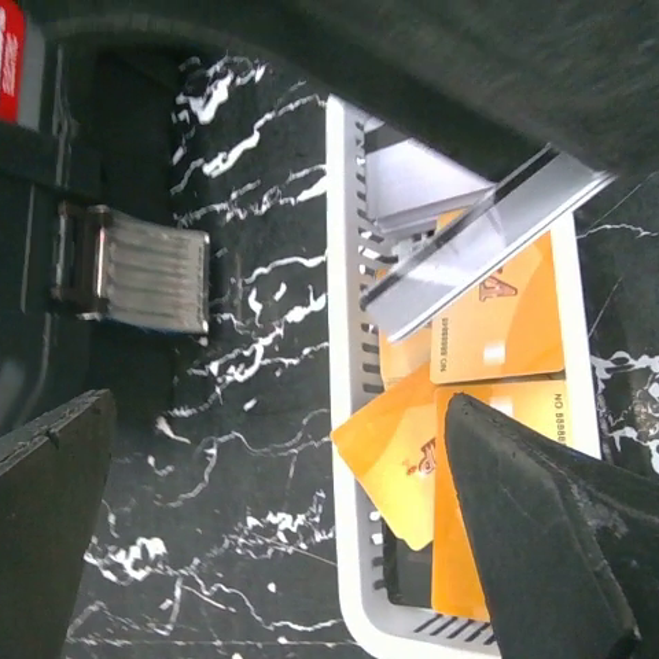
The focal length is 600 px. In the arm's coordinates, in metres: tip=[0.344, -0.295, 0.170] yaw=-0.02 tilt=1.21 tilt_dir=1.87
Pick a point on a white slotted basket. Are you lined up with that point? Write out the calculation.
White slotted basket: at (401, 632)
Spot straight below the gripper: (494, 431)
Offset right in the picture ≈ -0.033 m
Offset up in the picture ≈ -0.083 m
Picture right, in the arm's axes = (cos(yaw), sin(yaw)) = (cos(-0.02), sin(-0.02)) = (1.000, -0.020)
Picture up, in the arm's axes = (-sin(yaw), cos(yaw)) = (0.020, 1.000)
Move = offset right × picture right + offset up × picture up = -0.033 × (1.000, -0.020) + (-0.083) × (0.020, 1.000) = (-0.035, -0.082) m
New position = tip + move = (0.344, -0.295) + (-0.035, -0.082) = (0.309, -0.377) m
Distance to move = √((-0.035)² + (-0.082)²) = 0.089 m
Lined up (within 0.02 m)? 0.089 ≥ 0.02, so no
